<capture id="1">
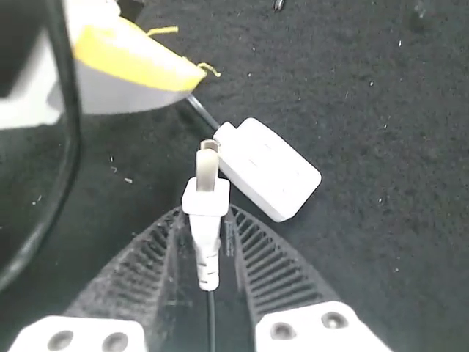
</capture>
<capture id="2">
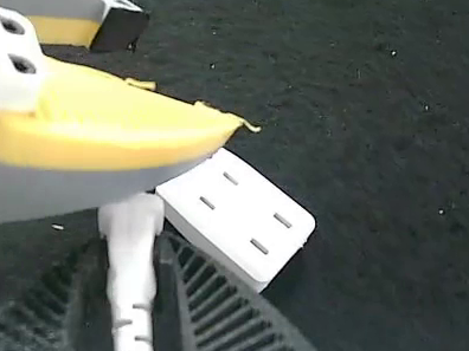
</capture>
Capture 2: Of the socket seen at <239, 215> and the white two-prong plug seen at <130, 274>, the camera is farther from the socket.
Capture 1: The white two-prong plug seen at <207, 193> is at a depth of 0.114 metres.
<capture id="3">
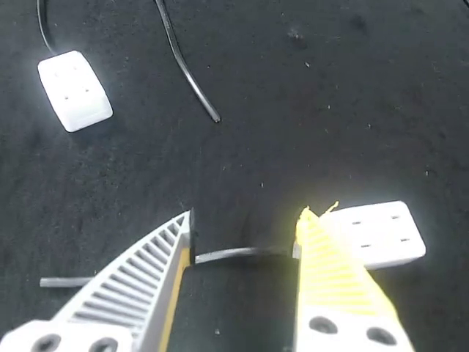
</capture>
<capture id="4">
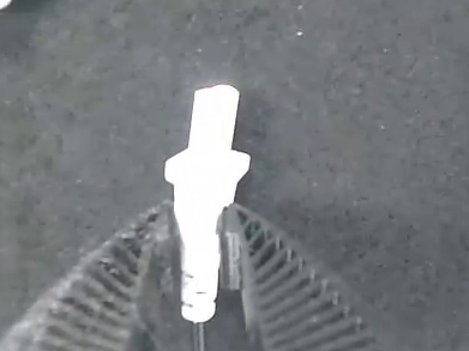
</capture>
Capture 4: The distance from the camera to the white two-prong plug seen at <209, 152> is 0.119 metres.
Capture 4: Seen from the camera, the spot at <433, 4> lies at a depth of 0.131 metres.
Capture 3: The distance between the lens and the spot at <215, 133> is 0.215 metres.
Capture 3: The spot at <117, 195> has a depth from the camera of 0.189 metres.
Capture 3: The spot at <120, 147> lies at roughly 0.205 metres from the camera.
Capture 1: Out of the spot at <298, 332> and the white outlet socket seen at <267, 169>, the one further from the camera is the white outlet socket seen at <267, 169>.
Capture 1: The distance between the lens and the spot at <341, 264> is 0.170 metres.
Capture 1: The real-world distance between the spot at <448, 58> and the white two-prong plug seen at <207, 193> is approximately 0.201 metres.
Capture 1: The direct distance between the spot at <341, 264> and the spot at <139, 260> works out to 0.114 metres.
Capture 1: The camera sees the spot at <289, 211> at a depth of 0.154 metres.
